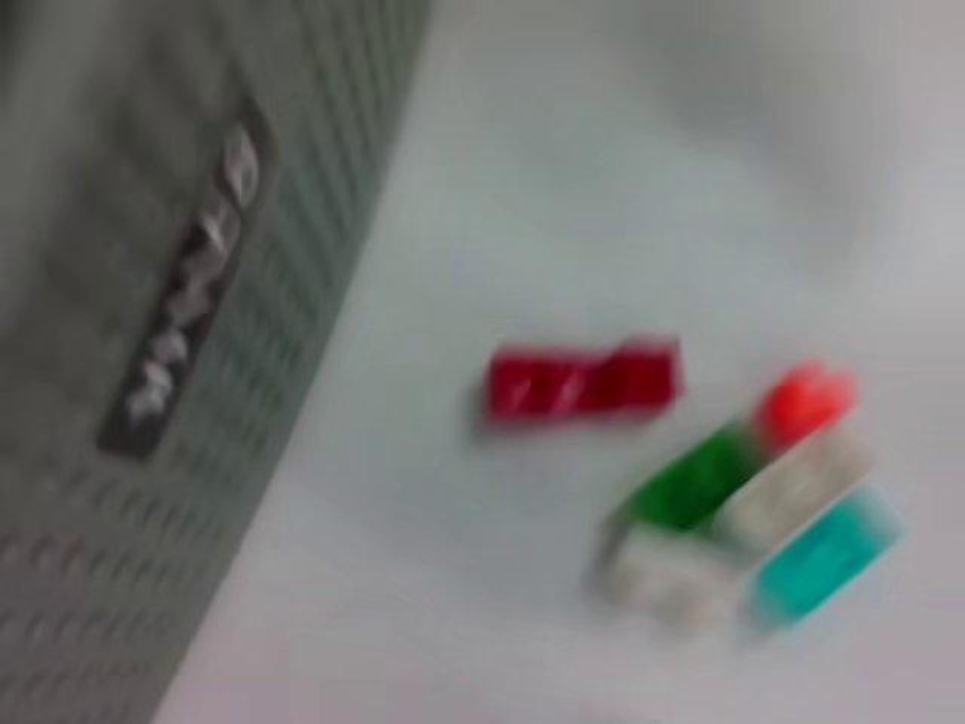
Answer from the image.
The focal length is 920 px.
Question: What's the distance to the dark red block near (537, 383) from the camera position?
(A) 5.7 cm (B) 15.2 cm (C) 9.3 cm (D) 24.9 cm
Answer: (D)

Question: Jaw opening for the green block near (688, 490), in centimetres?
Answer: 1.6 cm

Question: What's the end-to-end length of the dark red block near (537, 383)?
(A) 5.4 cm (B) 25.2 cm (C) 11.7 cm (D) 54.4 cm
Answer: (A)

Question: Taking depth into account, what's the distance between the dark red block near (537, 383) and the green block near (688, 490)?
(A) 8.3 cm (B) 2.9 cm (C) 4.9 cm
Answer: (C)

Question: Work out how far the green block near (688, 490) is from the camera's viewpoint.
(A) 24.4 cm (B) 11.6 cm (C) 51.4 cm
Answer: (A)

